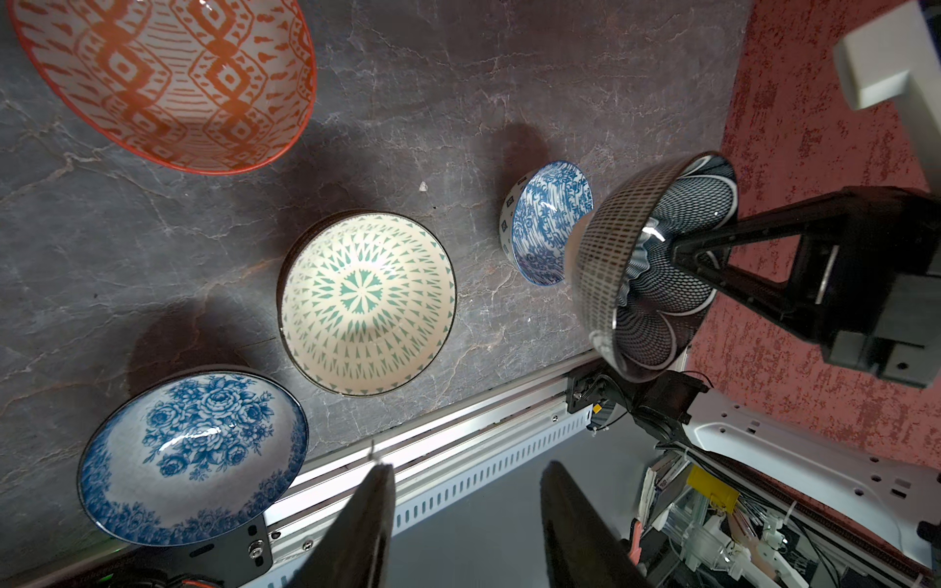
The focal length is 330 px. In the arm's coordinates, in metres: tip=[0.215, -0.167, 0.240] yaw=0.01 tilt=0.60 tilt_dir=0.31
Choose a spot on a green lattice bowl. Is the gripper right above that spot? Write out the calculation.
Green lattice bowl: at (367, 295)
Where the gripper would land: (328, 299)
Error right in the image ≈ 0.030 m
Error up in the image ≈ -0.002 m
Image right, in the arm's axes = (cos(yaw), sin(yaw)) = (cos(0.01), sin(0.01)) = (1.000, 0.010)
Image up, in the arm's axes = (-sin(yaw), cos(yaw)) = (-0.010, 1.000)
Move = error right · image right + error up · image up = 0.030 · (1.000, 0.010) + (-0.002) · (-0.010, 1.000) = (0.030, -0.002) m
Target = tip + move = (0.215, -0.167) + (0.030, -0.002) = (0.245, -0.169) m
Distance to move = √(0.030² + (-0.002)²) = 0.030 m
Lined up (within 0.02 m)? 0.030 ≥ 0.02, so no
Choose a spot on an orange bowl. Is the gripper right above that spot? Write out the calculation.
Orange bowl: at (191, 78)
Where the gripper would land: (328, 299)
Error right in the image ≈ -0.056 m
Error up in the image ≈ 0.135 m
Image right, in the arm's axes = (cos(yaw), sin(yaw)) = (cos(0.01), sin(0.01)) = (1.000, 0.010)
Image up, in the arm's axes = (-sin(yaw), cos(yaw)) = (-0.010, 1.000)
Move = error right · image right + error up · image up = -0.056 · (1.000, 0.010) + 0.135 · (-0.010, 1.000) = (-0.057, 0.134) m
Target = tip + move = (0.215, -0.167) + (-0.057, 0.134) = (0.158, -0.033) m
Distance to move = √((-0.057)² + 0.134²) = 0.146 m
Lined up (within 0.02 m)? 0.146 ≥ 0.02, so no
